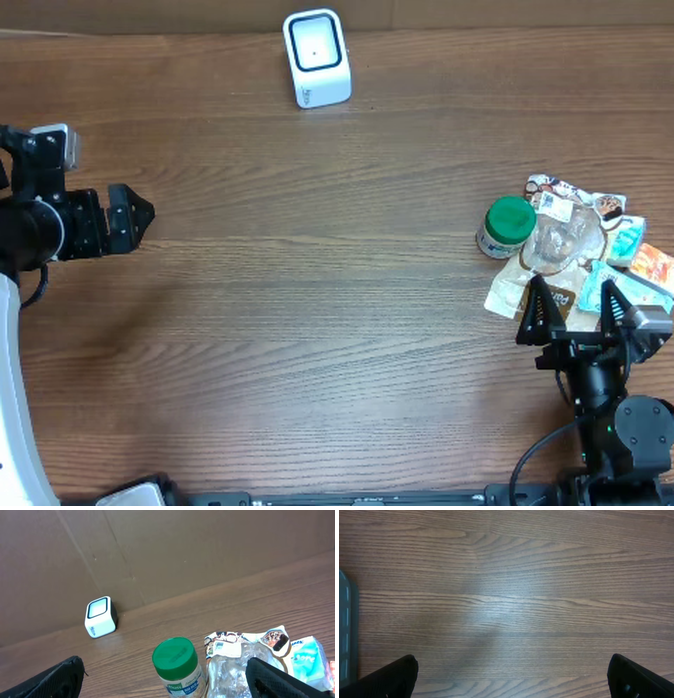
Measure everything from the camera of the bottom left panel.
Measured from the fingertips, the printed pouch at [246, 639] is 25.0cm away.
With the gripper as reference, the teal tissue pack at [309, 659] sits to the right.
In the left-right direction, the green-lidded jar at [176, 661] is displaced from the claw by 1.3cm right.
